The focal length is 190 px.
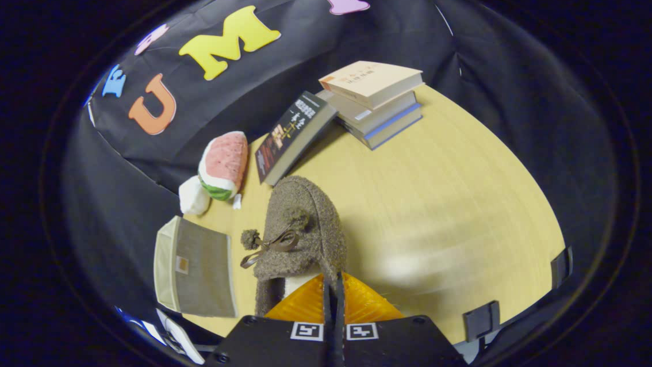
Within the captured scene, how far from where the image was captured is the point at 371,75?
1.186 ft

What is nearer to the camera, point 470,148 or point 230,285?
point 470,148

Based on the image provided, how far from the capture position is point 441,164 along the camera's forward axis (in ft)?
0.987

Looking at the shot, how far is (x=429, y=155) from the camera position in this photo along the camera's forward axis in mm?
324

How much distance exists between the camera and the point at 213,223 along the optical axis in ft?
1.744

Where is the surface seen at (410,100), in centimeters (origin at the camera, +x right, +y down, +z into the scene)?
(18.0, -21.3, 33.6)

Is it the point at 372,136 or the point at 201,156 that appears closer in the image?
the point at 372,136

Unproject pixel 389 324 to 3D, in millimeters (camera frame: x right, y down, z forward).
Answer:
(27, 73, 55)

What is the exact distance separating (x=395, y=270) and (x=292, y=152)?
0.352m

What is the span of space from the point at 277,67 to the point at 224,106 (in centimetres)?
28.6

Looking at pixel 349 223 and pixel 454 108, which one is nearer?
pixel 349 223

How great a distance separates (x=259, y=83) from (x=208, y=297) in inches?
31.27

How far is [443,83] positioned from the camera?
0.645 metres

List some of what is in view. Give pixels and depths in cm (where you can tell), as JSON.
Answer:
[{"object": "brown fuzzy shoe", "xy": [301, 235]}, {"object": "table", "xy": [457, 212], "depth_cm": 23.6}, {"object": "storage box", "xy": [195, 270], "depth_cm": 28.6}]

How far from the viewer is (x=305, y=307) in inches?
3.27

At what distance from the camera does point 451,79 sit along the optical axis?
616 mm

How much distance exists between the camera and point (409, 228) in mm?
263

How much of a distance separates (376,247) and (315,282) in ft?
0.579
